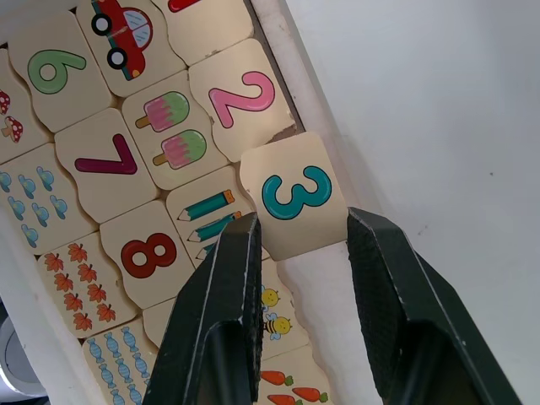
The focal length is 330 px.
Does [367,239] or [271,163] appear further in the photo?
[271,163]

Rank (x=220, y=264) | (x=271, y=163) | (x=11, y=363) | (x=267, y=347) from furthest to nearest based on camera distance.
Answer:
(x=11, y=363) → (x=267, y=347) → (x=271, y=163) → (x=220, y=264)

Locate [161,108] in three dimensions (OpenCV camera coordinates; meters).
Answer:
(-0.037, -0.032, 0.113)

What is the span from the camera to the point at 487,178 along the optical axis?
0.114 m

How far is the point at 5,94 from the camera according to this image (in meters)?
0.116

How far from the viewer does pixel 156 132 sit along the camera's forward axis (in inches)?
4.49

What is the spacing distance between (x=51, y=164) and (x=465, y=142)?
0.148 meters

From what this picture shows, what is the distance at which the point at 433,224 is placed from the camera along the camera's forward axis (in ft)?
0.387

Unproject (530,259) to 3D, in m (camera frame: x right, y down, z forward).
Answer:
(0.095, 0.021, 0.118)

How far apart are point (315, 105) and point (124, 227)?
0.081 metres

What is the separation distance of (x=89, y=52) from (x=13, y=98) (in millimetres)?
33

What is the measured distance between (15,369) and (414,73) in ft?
1.075

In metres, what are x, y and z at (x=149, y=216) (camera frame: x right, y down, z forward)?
(-0.043, 0.006, 0.119)

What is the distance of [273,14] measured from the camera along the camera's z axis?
109mm

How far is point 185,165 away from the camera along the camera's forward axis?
4.55 inches

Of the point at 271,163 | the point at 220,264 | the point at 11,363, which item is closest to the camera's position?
the point at 220,264

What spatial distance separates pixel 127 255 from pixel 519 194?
5.61 inches

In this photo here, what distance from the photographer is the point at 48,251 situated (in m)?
0.124

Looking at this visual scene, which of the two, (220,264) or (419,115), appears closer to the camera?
(220,264)

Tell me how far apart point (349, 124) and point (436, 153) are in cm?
3.2

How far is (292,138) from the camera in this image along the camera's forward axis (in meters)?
0.100

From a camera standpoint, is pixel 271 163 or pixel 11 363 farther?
pixel 11 363

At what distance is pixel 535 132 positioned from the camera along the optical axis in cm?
11.1
